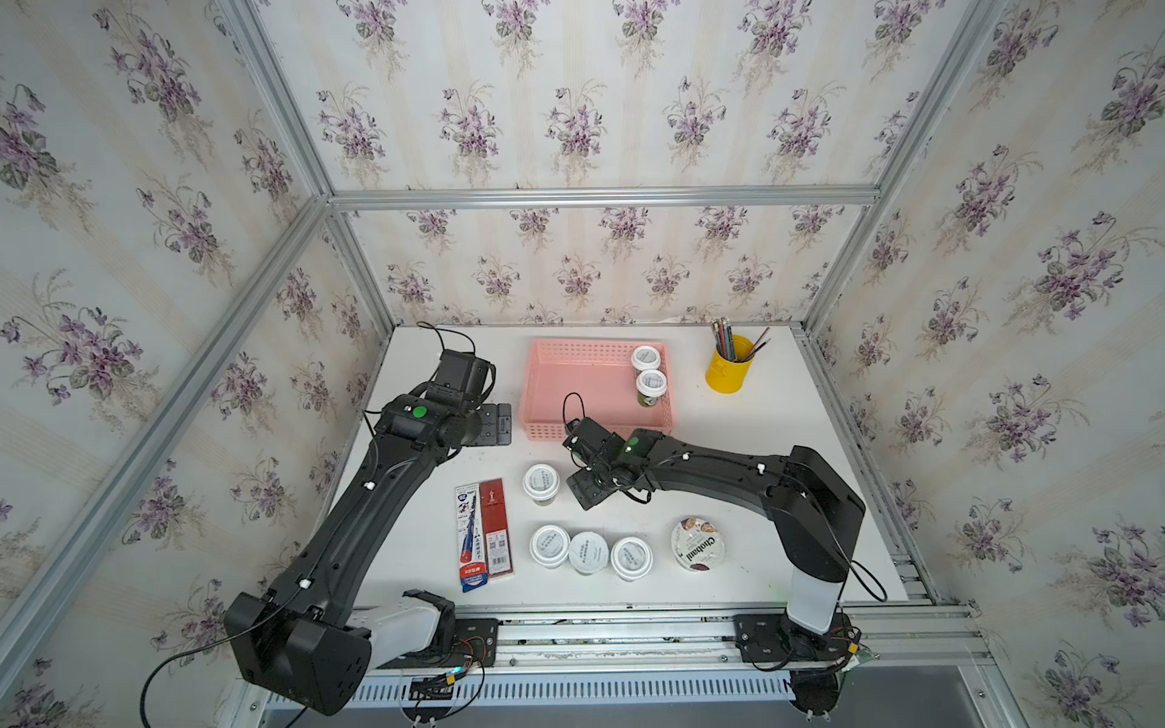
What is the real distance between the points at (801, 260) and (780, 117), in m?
0.369
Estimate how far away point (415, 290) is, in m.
1.175
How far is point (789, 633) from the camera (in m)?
0.678
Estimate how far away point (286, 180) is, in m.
0.852
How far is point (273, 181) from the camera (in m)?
0.818
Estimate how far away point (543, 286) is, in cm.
117.5
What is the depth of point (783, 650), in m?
0.737
